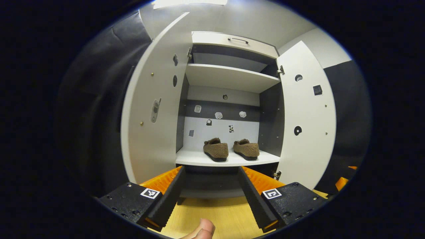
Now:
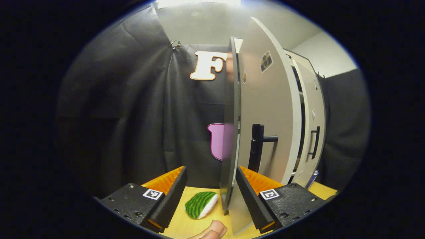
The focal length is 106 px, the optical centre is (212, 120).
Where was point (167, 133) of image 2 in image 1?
hidden
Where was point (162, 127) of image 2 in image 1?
hidden
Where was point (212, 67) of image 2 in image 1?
hidden
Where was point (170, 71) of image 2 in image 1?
hidden
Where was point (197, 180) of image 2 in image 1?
hidden
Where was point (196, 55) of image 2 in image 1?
hidden
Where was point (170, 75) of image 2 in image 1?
hidden
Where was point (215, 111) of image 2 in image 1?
hidden
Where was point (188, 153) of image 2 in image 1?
hidden
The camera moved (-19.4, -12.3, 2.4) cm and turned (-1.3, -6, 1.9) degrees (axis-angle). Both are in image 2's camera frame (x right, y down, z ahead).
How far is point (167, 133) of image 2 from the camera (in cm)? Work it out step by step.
Match in image 1: hidden, so can't triangulate
Estimated depth ≈ 61.3 cm
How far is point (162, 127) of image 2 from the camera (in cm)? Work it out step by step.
Match in image 1: hidden, so can't triangulate
Estimated depth ≈ 59.7 cm
